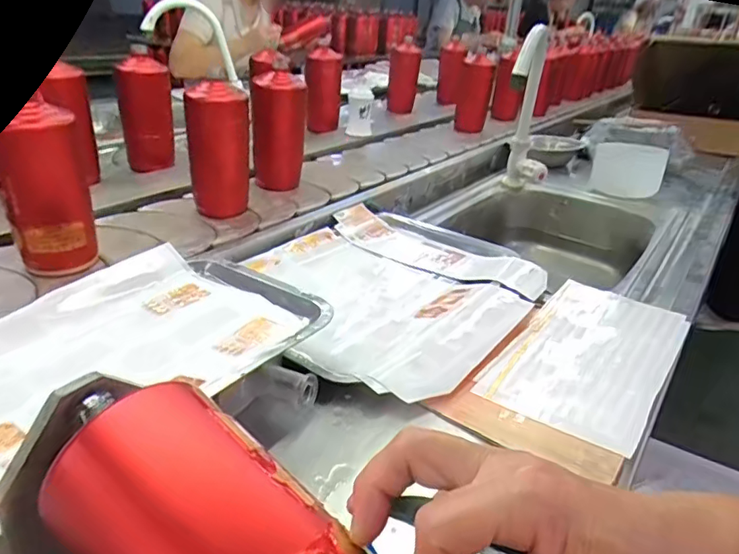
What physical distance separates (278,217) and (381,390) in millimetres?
381

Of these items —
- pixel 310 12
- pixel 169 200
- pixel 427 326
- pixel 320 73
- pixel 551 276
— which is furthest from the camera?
pixel 310 12

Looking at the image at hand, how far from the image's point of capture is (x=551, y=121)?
146.1 cm

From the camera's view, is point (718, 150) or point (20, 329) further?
point (718, 150)

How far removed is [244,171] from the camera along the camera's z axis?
28.96 inches

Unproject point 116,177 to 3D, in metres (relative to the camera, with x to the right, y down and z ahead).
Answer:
(-0.420, -0.165, 0.873)

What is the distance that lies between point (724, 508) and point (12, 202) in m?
0.614

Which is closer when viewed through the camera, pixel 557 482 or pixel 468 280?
pixel 557 482

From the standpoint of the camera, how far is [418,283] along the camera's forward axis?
64.0 centimetres

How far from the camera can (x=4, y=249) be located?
1.968 ft

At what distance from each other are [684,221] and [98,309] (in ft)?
2.932

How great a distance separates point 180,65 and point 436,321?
1.358 meters

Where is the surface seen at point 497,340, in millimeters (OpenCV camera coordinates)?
(126, 63, 520)

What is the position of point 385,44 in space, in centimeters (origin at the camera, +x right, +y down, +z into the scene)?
(6.9, -98.7, 223.2)

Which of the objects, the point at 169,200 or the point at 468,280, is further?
the point at 169,200

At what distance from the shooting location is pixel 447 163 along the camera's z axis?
3.382ft

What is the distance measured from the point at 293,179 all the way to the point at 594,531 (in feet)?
2.467

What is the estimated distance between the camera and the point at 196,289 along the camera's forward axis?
0.512 m

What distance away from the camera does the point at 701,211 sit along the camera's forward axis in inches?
37.82

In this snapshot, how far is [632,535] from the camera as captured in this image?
7.21 inches

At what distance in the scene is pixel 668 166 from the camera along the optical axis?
1.131m

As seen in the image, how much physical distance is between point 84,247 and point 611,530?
1.862 ft

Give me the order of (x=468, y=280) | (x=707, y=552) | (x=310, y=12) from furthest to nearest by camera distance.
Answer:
(x=310, y=12)
(x=468, y=280)
(x=707, y=552)
